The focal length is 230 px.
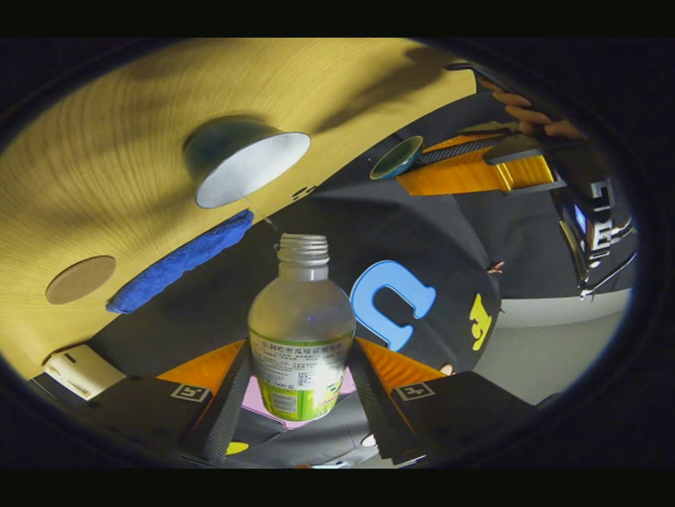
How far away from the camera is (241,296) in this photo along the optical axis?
485mm

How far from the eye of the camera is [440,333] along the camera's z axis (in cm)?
61.6

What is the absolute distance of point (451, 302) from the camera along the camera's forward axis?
0.630 m

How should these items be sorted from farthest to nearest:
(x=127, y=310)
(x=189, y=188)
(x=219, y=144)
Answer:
(x=127, y=310)
(x=189, y=188)
(x=219, y=144)

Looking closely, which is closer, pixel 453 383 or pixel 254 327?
pixel 453 383

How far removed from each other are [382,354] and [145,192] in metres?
0.212

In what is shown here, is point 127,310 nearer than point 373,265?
Yes

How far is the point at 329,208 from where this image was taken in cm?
65.1

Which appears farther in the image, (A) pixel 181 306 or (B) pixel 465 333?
(B) pixel 465 333

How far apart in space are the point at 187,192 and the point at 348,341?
0.676 feet

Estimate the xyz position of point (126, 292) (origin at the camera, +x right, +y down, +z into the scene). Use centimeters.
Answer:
(-32.9, 7.0, 22.8)

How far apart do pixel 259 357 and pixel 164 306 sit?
0.477 metres

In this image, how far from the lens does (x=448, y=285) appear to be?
0.632 meters

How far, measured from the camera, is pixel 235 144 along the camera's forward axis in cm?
10.4

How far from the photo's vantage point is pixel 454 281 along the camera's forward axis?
634 mm

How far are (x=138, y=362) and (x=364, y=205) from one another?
0.787 meters

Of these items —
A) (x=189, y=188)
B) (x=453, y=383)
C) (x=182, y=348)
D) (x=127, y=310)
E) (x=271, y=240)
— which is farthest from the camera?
(x=271, y=240)

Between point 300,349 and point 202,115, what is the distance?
16.3 centimetres

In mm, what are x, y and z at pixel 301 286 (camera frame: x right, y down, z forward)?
(-18, 19, 110)

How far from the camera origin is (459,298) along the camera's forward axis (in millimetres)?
631

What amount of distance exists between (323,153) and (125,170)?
33.2 cm

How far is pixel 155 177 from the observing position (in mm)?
114

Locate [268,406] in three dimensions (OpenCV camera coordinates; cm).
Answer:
(-4.1, 11.6, 11.0)
